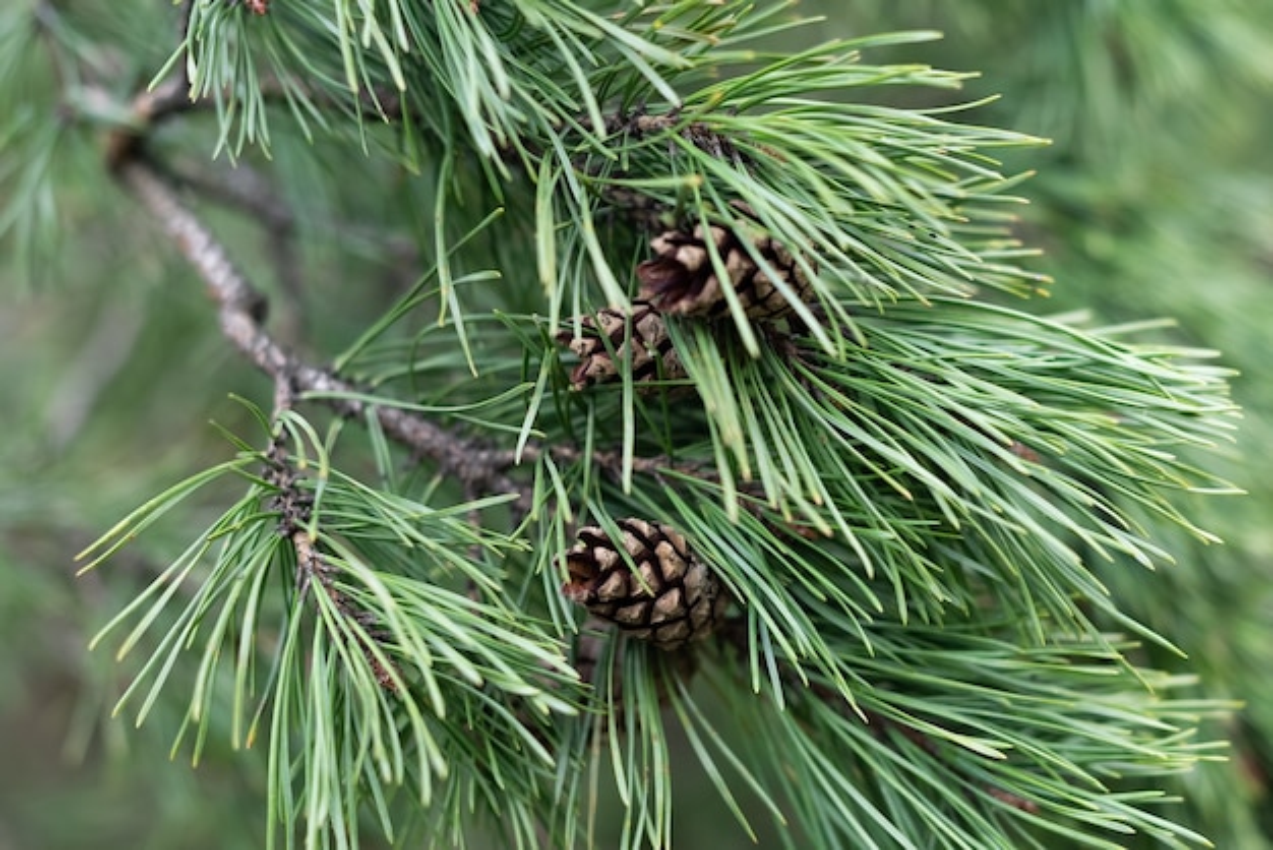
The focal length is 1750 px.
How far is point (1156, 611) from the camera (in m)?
0.59
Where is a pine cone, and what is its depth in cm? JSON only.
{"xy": [702, 283], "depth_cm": 42.7}
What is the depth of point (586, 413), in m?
0.49
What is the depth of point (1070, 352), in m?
0.46
